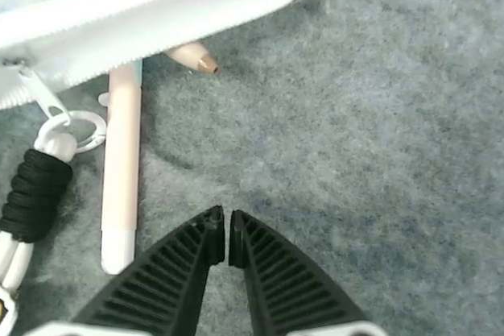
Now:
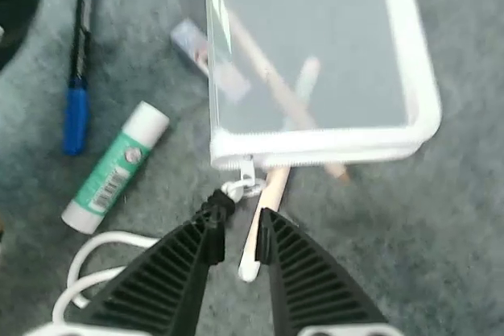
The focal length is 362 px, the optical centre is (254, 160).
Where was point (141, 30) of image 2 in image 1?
out of view
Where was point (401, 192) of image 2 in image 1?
[312, 73]
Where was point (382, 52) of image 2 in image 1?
out of view
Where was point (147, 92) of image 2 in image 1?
out of view
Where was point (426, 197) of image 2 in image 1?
[348, 69]
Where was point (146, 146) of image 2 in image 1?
out of view
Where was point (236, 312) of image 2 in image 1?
hidden
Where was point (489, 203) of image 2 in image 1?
[435, 49]
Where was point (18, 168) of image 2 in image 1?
out of view
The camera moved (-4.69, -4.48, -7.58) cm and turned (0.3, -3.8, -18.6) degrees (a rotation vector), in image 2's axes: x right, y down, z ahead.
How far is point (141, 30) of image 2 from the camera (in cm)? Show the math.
Match in image 1: out of view, so can't triangulate
Depth: about 24.8 cm
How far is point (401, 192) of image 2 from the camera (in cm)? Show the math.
Match in image 1: (312, 73)
Lens distortion: small
Corrected for the turn = (312, 73) rotated by (-0.3, 3.8, 18.6) degrees = (361, 101)
Shift in y = 101 - 192 = -91 px
Pixels from centre = 101 - 160 = -59 px
Depth = (focal length * move down - pixels from centre * move ahead) / shift = (362 * (-4.48) - (-59) * (-7.58)) / (-91) = (-1621.76 - 447.22) / (-91) = -2068.98 / (-91) = 22.7 cm
